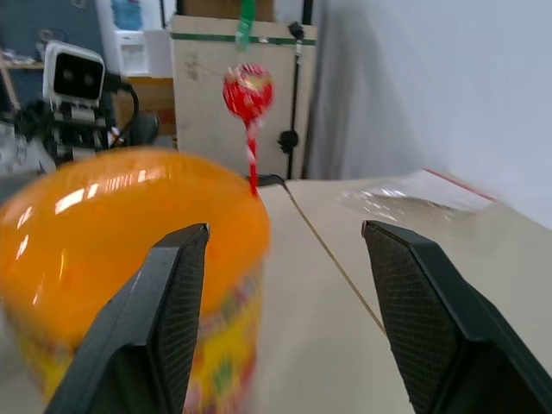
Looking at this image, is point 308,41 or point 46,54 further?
point 308,41

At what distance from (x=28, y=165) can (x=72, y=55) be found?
10.4 cm

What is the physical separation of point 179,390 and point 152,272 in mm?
26

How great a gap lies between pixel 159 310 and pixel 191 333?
0.070ft

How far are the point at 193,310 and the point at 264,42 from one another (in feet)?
3.163

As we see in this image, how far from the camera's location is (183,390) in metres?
0.073

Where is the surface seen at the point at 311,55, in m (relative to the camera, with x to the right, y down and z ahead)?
(0.117, -0.439, 0.980)

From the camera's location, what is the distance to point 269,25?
2.971 ft

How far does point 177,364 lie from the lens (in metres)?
0.069

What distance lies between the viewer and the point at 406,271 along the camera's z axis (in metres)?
0.076

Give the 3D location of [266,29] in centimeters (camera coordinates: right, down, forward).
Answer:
(-1.2, -47.8, 90.9)

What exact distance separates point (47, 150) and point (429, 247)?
31.9 centimetres

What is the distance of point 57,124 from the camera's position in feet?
0.935

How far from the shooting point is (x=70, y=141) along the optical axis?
0.296 metres

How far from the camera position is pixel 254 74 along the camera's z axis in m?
0.221

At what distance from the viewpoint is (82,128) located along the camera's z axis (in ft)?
0.984

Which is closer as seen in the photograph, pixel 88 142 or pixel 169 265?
pixel 169 265

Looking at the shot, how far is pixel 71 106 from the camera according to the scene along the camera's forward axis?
0.296 meters

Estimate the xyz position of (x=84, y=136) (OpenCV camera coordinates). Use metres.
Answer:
(-0.168, -0.063, 0.303)

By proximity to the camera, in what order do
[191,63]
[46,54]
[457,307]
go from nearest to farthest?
[457,307]
[46,54]
[191,63]

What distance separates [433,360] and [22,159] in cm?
35.2

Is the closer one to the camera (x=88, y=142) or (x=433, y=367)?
(x=433, y=367)

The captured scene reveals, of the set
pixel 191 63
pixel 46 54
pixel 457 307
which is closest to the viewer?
pixel 457 307
